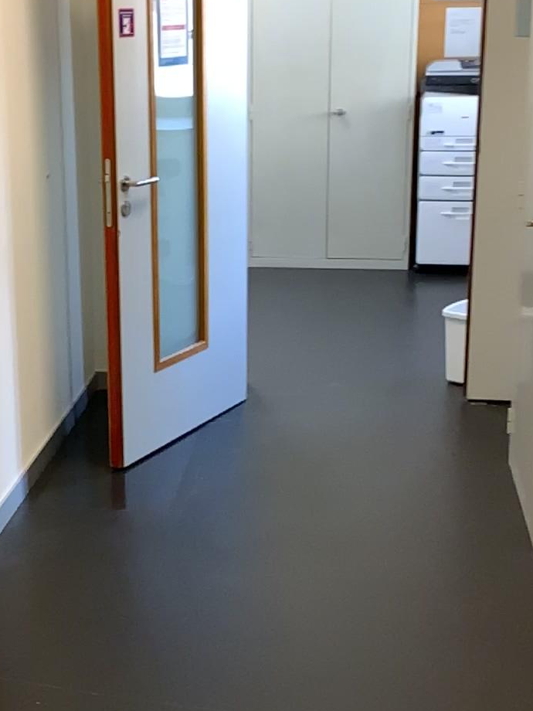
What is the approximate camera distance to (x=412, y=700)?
2933 mm

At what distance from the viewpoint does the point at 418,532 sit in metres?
3.84

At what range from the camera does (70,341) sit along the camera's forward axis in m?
4.83

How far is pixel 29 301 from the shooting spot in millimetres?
4557

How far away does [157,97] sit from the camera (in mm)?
4241

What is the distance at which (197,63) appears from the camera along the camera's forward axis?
4.53m

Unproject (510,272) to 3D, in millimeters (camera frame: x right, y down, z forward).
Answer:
(927, -319, 4730)

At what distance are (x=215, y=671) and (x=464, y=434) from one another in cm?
195

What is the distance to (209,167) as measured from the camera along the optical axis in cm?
468

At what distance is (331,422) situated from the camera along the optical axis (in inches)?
190

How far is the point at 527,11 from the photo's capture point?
14.9 ft

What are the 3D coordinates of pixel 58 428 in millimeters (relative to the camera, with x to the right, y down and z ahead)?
(-803, 282, 4741)

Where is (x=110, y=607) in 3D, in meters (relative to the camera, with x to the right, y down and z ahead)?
(-0.42, 0.68, 3.36)
